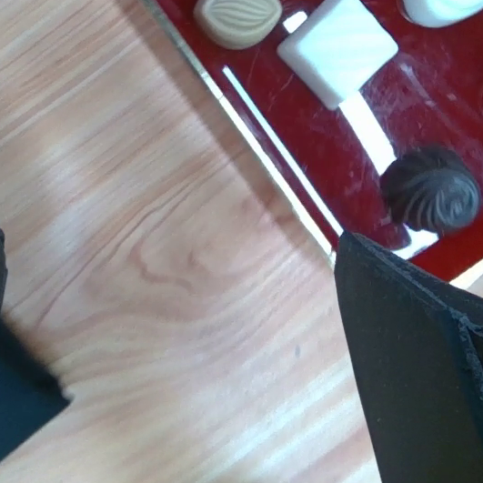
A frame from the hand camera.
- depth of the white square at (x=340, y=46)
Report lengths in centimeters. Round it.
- That's 18 cm.
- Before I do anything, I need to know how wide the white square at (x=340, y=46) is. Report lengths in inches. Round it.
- Approximately 1 in.
